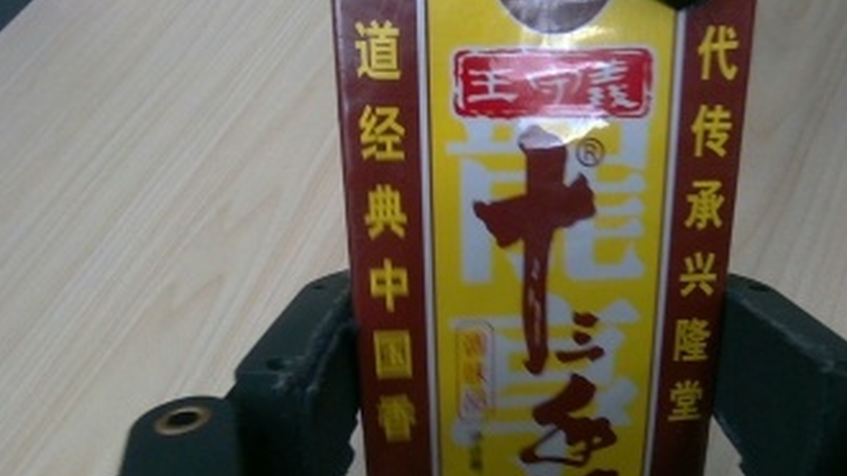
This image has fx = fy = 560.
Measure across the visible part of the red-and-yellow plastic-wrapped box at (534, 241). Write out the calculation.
Real size ≈ 5.3 cm
Edges: (349, 241), (728, 241)
Apparent size = 728 - 349 = 379 px
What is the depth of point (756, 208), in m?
0.157
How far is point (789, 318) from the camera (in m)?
0.072
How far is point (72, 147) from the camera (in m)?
0.292
